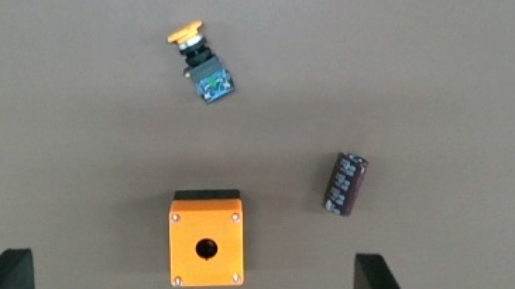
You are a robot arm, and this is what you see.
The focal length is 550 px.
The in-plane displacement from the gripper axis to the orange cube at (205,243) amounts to 15 millimeters to the left and 158 millimeters down.
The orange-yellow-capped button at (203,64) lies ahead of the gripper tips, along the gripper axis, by 390 millimeters.
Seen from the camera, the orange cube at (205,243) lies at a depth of 544 millimeters.
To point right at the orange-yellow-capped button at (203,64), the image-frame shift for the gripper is up.
